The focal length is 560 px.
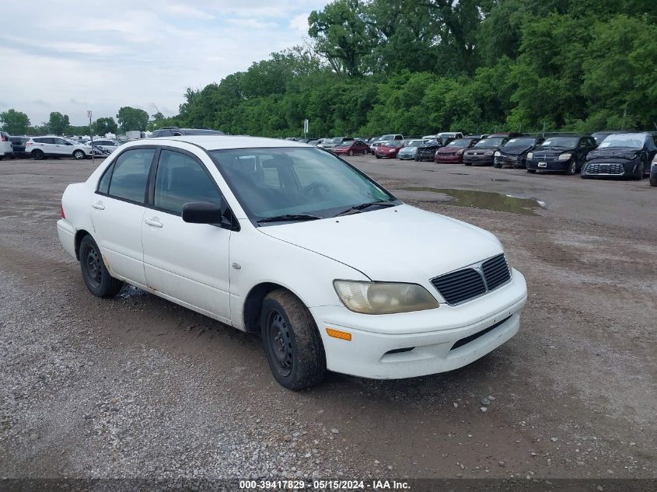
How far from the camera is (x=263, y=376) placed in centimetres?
398

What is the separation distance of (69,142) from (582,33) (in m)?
35.2

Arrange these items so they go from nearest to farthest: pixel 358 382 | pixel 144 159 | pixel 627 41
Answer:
pixel 358 382 → pixel 144 159 → pixel 627 41

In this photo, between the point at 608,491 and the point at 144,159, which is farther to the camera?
the point at 144,159

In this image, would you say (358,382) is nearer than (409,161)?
Yes

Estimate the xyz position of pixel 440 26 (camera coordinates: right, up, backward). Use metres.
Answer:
(12.77, 25.11, -63.53)

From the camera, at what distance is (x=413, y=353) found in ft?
11.0

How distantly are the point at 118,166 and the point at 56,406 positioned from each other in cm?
254

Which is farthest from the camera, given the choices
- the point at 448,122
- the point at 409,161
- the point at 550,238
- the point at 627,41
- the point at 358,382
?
the point at 448,122

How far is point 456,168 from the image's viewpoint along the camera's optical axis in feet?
87.1

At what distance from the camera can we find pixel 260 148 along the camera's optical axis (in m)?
4.72

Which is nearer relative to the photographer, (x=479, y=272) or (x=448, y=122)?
(x=479, y=272)

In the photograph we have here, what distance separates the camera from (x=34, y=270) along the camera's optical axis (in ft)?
22.6

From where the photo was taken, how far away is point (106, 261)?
534 centimetres

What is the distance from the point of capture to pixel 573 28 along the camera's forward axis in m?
36.9

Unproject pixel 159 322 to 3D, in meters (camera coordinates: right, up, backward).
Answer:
(-1.54, -0.69, -5.07)

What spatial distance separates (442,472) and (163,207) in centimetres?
301

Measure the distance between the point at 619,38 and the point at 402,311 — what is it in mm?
31119

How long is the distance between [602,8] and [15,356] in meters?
44.2

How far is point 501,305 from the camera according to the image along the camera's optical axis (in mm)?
3658

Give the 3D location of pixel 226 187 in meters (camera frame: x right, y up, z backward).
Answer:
(-0.76, 0.43, -4.14)

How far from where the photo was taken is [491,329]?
3.71m

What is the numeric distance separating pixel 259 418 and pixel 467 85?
4830 cm
